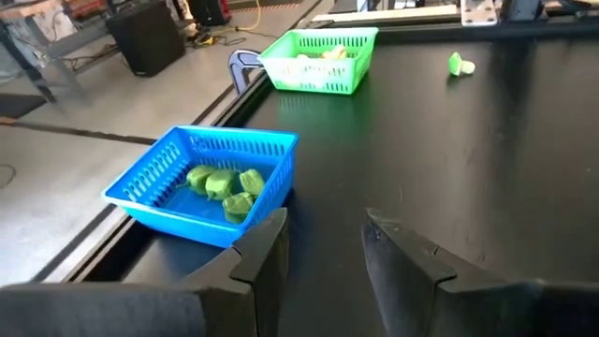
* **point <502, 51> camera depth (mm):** 444
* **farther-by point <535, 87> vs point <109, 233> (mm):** 80
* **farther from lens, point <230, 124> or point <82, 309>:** point <230, 124>
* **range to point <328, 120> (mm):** 392
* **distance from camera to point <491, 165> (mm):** 287
